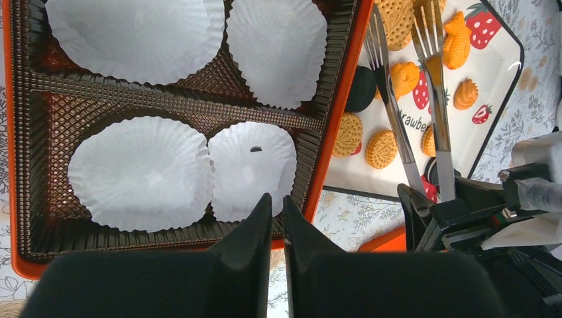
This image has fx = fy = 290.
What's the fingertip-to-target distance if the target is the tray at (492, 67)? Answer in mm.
431 millimetres

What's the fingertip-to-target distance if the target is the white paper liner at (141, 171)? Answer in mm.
125 millimetres

